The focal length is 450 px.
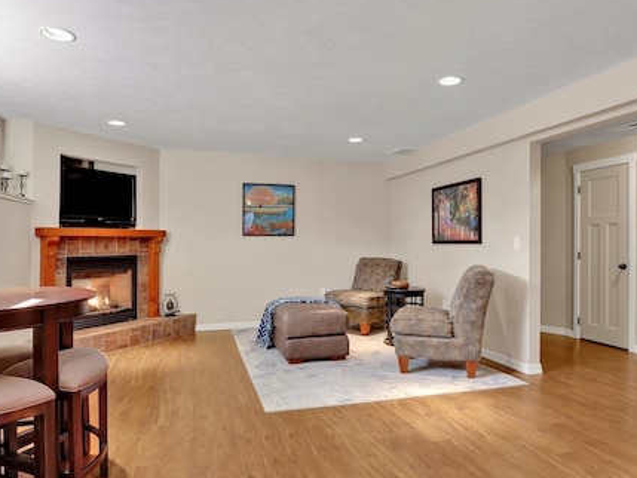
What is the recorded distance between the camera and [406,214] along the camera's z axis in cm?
661

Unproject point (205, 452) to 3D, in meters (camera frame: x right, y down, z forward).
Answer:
(-0.64, 1.21, 2.61)

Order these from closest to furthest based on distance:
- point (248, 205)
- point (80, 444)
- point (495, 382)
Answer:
point (80, 444) → point (495, 382) → point (248, 205)

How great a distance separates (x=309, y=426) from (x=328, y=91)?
2.54m

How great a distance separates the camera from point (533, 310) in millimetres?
4087

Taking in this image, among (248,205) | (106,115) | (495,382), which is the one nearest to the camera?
(495,382)

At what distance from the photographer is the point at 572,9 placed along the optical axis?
91.6 inches

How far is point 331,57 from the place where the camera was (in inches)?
119

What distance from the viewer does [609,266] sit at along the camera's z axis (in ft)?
17.0

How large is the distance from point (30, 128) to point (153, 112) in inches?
58.1

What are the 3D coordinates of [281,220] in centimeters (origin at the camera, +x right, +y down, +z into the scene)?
(-53, -28, 664)

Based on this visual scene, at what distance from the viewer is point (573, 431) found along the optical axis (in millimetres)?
2793

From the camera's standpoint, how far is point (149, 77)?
3.46m

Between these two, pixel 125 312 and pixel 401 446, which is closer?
pixel 401 446

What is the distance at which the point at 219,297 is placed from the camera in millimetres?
6367

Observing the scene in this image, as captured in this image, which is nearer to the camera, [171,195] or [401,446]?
[401,446]

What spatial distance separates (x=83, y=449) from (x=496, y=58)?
3.29m

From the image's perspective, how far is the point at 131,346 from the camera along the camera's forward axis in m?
5.26

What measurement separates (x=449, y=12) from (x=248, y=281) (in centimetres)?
478

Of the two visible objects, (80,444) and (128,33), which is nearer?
(80,444)

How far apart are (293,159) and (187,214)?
1691 mm

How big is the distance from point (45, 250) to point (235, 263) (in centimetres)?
232

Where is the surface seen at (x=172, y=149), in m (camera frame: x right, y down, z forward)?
(-1.93, -1.20, 6.12)
